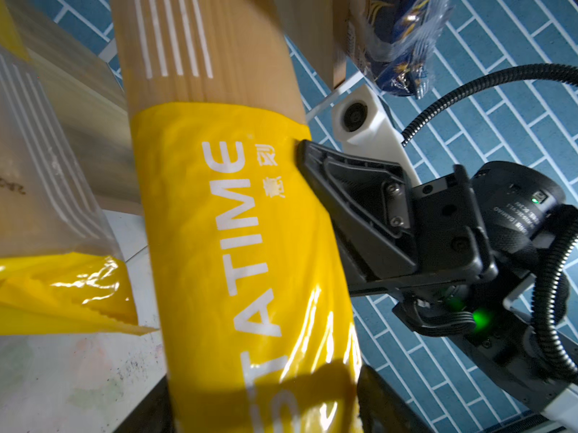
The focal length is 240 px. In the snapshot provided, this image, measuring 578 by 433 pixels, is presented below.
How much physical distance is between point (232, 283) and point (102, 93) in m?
0.248

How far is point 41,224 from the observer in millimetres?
74

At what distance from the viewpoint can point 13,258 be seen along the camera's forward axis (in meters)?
0.061

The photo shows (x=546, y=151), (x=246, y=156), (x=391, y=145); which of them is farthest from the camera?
(x=546, y=151)

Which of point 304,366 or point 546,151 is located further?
point 546,151

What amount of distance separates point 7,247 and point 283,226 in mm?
82

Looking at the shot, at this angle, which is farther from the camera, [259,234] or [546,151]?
[546,151]

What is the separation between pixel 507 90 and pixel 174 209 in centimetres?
67.5

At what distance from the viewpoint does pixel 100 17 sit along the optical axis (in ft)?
1.335

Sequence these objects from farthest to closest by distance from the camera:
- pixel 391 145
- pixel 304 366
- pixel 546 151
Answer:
pixel 546 151
pixel 391 145
pixel 304 366

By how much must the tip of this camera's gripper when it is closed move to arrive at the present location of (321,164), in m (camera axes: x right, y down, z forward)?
(0.023, -0.079, 0.023)

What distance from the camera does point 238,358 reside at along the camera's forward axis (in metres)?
0.067

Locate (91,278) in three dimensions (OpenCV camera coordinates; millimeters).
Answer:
(-68, 20, 77)

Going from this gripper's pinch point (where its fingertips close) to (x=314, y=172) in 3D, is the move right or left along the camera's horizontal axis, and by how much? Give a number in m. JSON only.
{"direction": "right", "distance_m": 0.019}

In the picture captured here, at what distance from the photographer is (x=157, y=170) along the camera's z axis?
8.1 centimetres

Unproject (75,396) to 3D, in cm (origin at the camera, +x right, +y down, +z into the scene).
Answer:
(-19.4, 15.1, 19.2)

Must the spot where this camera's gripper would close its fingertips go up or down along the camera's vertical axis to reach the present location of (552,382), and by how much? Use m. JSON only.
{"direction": "down", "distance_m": 0.039}

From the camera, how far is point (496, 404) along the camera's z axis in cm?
52.7

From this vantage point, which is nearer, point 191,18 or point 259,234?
point 259,234

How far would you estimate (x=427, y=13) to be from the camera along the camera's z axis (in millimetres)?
127

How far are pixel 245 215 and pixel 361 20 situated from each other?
12.8 centimetres

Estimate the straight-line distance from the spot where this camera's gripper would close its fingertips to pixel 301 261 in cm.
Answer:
4.4

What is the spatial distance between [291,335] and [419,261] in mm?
82

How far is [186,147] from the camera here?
86mm

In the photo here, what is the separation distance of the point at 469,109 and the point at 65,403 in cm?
74.0

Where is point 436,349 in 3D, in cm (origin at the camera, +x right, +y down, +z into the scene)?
(32.1, 27.3, 54.2)

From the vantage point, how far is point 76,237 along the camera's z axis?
0.083 m
